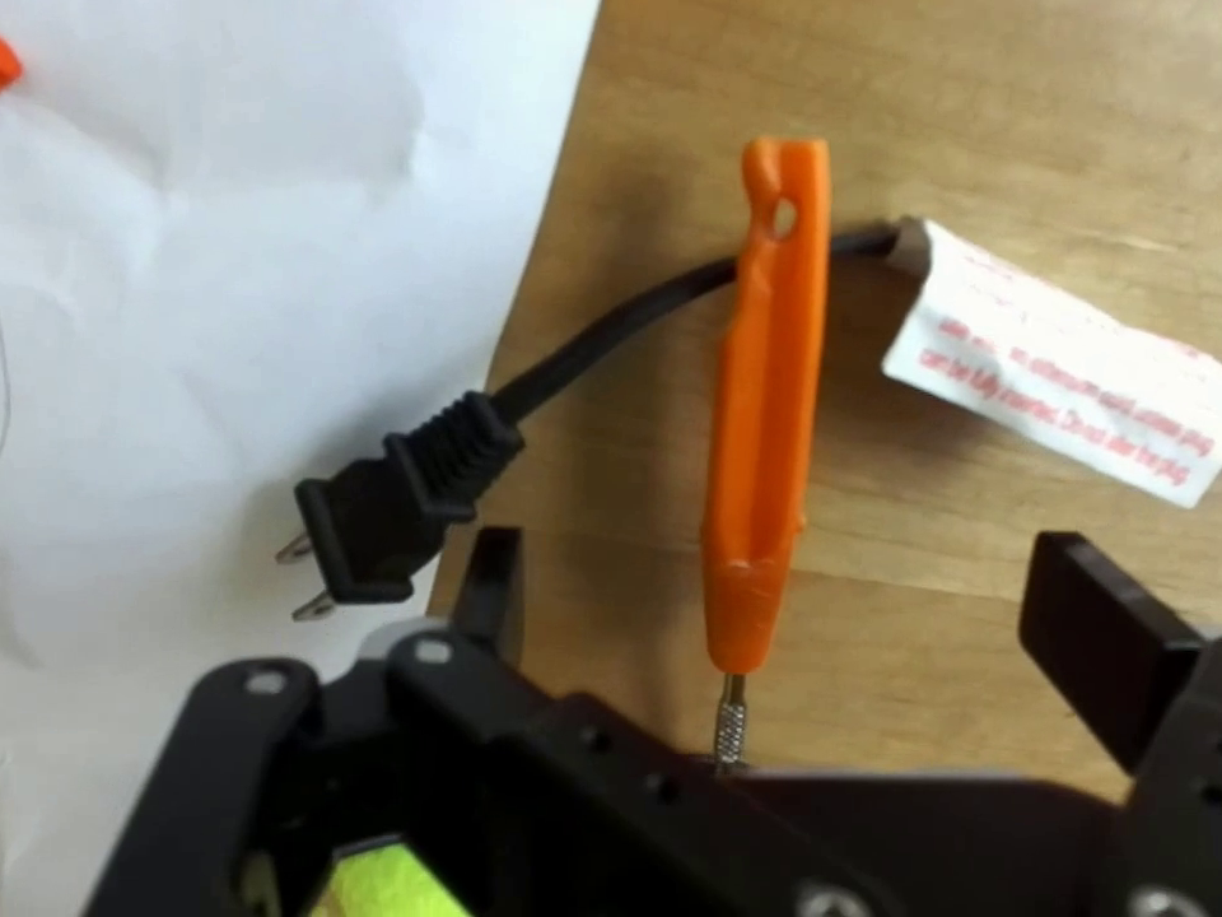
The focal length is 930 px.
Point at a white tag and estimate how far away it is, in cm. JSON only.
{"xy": [1066, 363], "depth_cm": 15.4}
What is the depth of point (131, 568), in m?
0.185
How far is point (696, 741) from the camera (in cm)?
22.5
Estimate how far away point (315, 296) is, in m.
0.159
